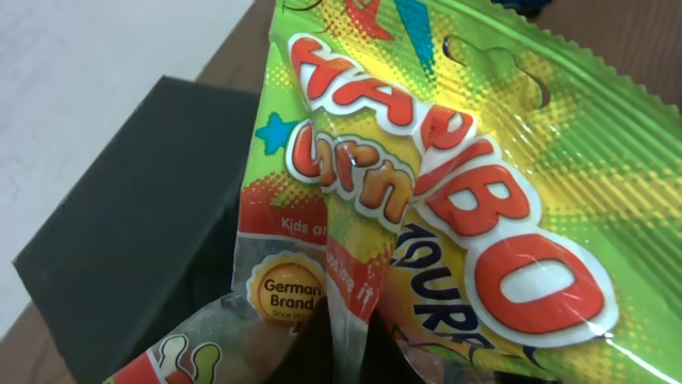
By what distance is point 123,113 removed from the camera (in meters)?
0.426

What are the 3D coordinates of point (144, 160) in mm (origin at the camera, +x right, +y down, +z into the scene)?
(-154, -25, 266)

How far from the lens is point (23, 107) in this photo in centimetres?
36.1

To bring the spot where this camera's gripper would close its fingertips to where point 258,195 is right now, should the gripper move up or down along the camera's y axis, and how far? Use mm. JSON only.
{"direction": "up", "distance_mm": 33}

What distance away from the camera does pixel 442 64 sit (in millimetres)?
90

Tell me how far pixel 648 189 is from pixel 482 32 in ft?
0.171

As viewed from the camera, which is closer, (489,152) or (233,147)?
(489,152)

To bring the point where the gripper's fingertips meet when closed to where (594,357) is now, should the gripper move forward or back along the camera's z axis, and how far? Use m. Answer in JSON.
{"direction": "back", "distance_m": 0.019}

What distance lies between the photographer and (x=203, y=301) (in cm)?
19.6

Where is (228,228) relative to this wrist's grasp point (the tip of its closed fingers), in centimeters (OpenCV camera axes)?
(-6.6, -1.3, 10.5)

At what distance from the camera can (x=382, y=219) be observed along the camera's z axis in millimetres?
79

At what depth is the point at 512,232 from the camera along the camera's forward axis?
0.084 meters

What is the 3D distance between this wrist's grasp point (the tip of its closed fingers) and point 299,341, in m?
0.029

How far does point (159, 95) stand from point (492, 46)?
12.15 inches

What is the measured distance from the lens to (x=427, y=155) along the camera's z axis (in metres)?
0.088

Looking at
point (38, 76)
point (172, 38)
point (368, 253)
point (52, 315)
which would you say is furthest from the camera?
point (172, 38)

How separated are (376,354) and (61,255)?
28.7 centimetres

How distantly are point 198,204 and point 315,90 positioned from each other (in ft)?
0.509

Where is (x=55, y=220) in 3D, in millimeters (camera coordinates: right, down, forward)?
(-237, 23, 281)

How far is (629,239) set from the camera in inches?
3.05

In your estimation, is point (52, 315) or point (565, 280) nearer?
point (565, 280)

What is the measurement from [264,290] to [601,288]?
80mm

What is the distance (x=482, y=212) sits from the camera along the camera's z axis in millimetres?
86

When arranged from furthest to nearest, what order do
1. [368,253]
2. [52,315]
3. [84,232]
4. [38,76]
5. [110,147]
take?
[38,76]
[110,147]
[84,232]
[52,315]
[368,253]

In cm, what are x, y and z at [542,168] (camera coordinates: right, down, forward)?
(4.9, -0.6, 8.4)

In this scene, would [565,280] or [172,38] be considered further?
[172,38]

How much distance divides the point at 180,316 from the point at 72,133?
332 mm
